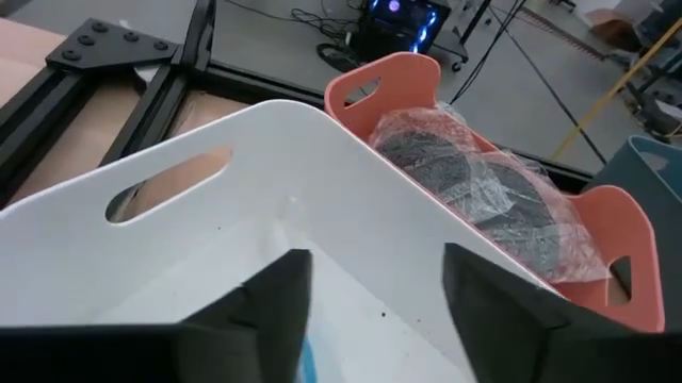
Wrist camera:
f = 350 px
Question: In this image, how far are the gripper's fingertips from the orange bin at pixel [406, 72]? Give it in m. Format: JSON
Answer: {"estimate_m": 0.189}

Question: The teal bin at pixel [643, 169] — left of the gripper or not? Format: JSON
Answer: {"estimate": false}

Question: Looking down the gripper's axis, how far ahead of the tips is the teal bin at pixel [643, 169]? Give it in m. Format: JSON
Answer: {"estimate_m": 0.180}

